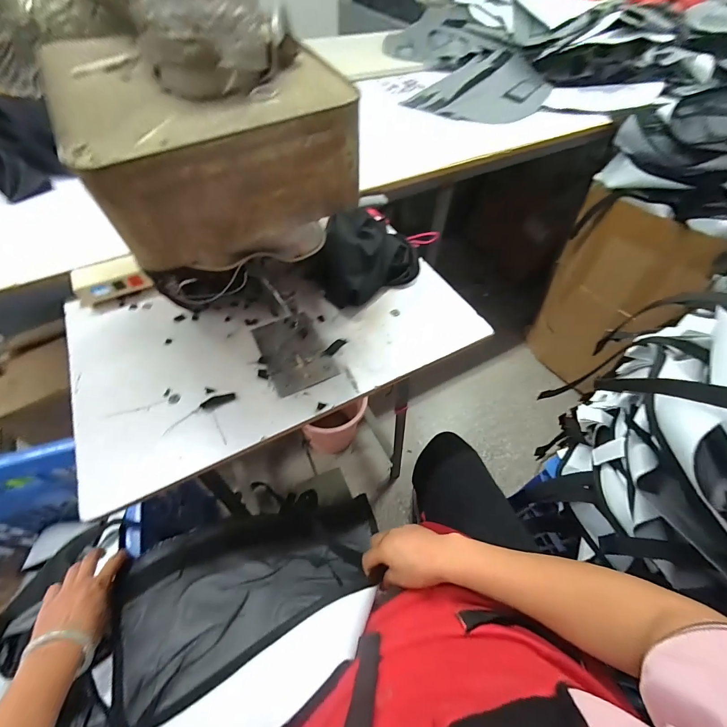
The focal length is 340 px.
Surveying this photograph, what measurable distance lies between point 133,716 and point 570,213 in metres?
1.573

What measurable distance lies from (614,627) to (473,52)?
4.789 ft

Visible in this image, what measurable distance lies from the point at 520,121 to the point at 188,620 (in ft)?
4.349

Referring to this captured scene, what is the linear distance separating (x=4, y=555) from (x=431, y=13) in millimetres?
2104

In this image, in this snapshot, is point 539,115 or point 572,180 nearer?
point 539,115

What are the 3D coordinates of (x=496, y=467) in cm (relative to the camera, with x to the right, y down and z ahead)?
(43.9, 34.3, 113.6)

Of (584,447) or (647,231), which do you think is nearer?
(584,447)

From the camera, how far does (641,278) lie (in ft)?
3.049

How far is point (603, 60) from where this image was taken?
3.170 feet

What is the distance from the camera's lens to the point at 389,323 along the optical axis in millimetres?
574

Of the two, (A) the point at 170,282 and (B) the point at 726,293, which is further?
(A) the point at 170,282

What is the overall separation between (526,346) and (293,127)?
4.434ft

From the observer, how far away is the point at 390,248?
604 mm

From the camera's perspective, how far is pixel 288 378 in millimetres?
501

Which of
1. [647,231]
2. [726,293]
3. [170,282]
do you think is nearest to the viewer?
[726,293]

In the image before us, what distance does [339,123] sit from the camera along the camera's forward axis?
297 mm

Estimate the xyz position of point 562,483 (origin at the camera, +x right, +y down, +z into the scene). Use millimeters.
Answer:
(348, 210, 600)

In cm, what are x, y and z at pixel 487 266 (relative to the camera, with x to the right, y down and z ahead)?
(56.1, -43.9, 155.7)

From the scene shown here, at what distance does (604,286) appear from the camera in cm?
102.6

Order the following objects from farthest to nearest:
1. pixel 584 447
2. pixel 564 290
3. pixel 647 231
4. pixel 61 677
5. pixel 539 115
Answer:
pixel 564 290 > pixel 539 115 > pixel 647 231 > pixel 584 447 > pixel 61 677

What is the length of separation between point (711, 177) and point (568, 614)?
42.61 inches

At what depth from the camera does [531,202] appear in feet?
4.312

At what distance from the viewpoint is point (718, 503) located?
13.54 inches
